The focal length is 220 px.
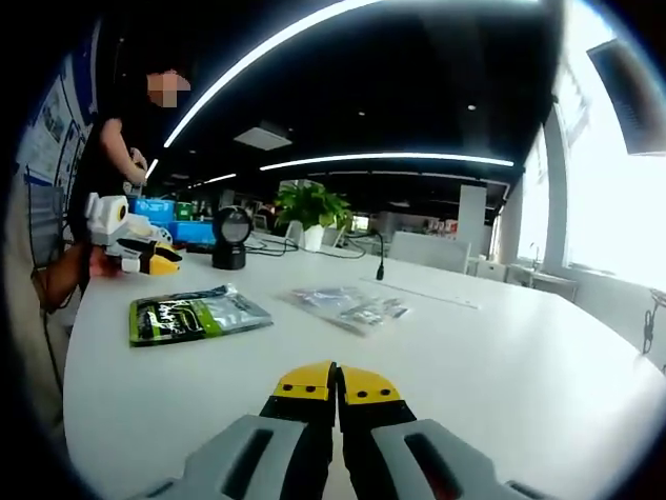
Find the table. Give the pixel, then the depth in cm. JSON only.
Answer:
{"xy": [501, 366], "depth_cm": 16.0}

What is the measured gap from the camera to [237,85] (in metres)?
2.333

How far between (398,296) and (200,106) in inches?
153.41

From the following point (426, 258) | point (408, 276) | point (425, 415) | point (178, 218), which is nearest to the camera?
point (425, 415)

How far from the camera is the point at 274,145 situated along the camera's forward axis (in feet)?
13.509

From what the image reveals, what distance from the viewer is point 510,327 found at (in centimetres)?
26.5

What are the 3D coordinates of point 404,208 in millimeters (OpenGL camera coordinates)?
(1681, 978, -5026)

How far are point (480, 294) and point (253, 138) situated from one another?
4463mm

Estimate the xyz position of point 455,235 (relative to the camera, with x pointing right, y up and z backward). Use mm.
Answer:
(2908, 370, -4770)

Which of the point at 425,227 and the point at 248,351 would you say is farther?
the point at 425,227

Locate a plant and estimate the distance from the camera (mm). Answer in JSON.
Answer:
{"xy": [311, 207], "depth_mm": 945}

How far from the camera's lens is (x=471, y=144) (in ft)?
9.353

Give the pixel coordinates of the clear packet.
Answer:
(348, 306)

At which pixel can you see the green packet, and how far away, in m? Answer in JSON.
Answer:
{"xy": [196, 313], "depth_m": 0.196}

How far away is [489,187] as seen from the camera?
413.9cm

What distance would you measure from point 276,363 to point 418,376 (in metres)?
0.120

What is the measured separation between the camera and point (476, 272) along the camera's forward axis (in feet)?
8.265

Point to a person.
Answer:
(106,155)

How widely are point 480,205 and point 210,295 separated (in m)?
5.694

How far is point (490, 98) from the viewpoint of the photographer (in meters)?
1.697

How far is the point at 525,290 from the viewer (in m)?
0.626

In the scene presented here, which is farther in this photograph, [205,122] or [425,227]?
[425,227]
